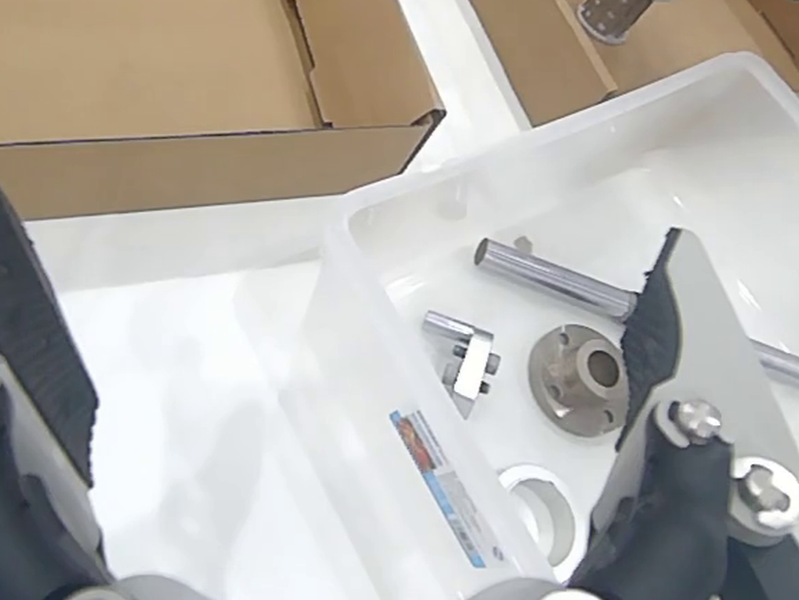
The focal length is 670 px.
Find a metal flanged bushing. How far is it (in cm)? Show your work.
Pixel: (578, 381)
Edges: (565, 326), (592, 437)
Size in the image = √((592 − 565)² + (437 − 326)²) = 114 px
Real size ≈ 5.5 cm
Distance = focal length × real size ÷ size in the image = 670 × 5.5 ÷ 114 = 32.3 cm
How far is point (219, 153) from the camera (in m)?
0.294
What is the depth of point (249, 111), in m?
0.372
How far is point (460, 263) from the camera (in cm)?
36.8
